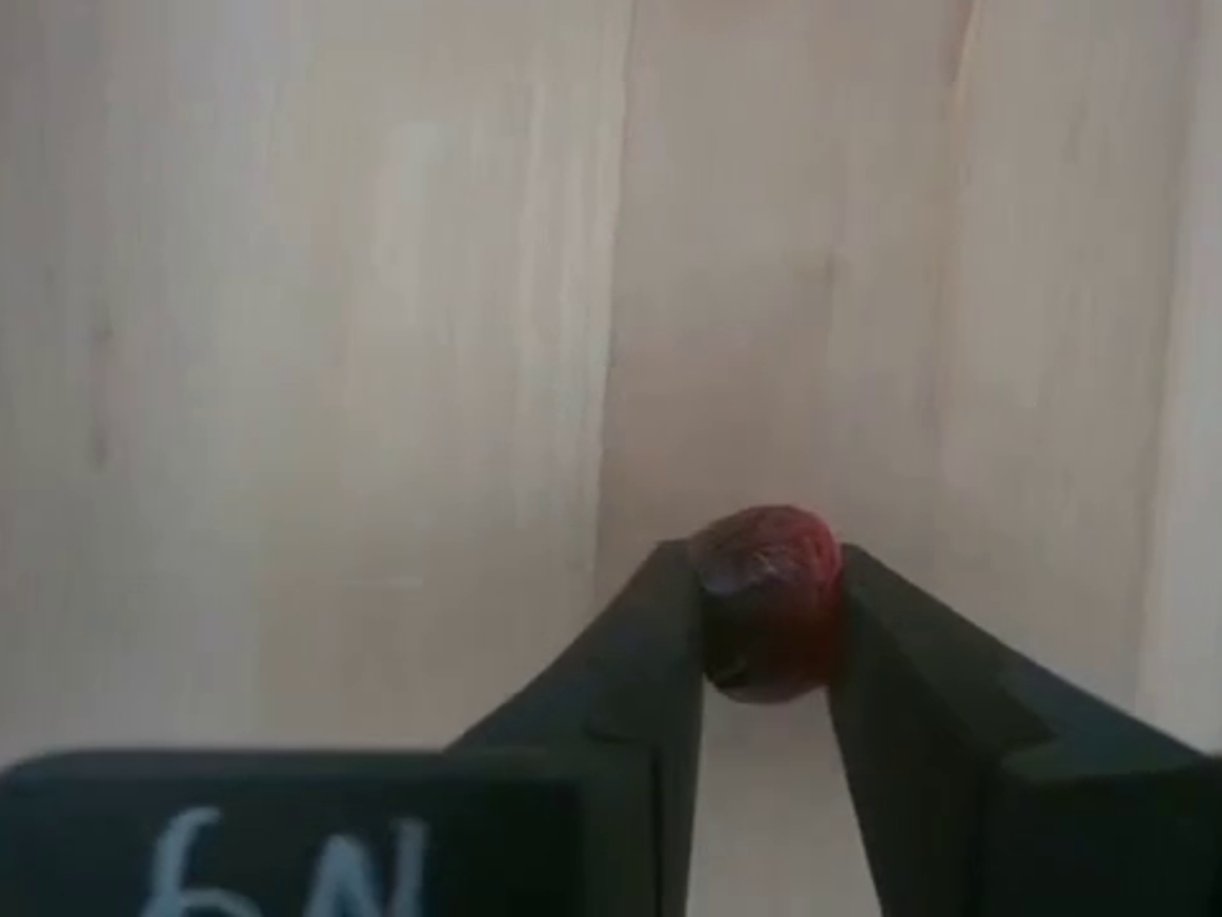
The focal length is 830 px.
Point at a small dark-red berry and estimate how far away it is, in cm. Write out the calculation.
Pixel: (770, 599)
Endpoints: (758, 509), (788, 698)
Size in the image = √((788 - 758)² + (698 - 509)²) = 191 px
Real size ≈ 2.3 cm
Distance = focal length × real size / size in the image = 830 × 2.3 / 191 = 10.0 cm
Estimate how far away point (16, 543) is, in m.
0.12
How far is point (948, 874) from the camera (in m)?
0.07
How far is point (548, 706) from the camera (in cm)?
6.4
